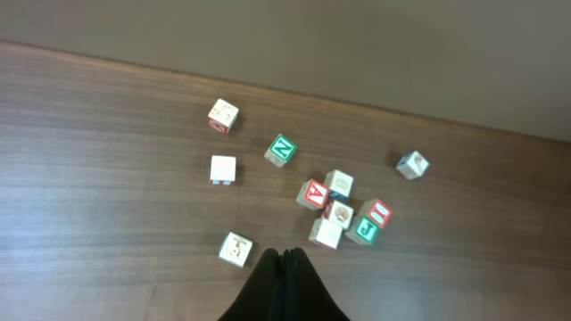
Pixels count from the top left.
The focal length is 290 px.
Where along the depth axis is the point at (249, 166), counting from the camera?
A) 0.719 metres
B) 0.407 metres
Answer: B
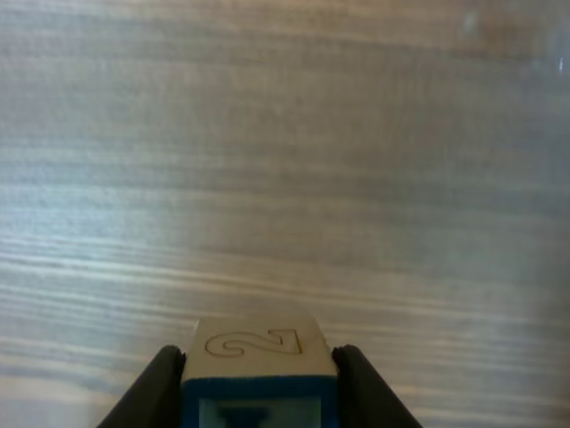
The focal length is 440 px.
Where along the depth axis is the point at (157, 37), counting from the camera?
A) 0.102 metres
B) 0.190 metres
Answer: B
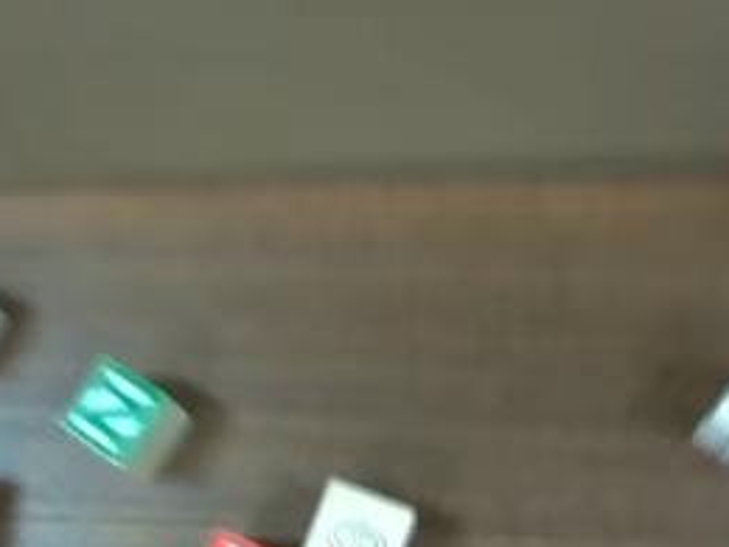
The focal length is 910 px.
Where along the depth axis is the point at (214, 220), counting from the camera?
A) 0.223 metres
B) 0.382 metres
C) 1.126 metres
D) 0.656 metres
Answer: B
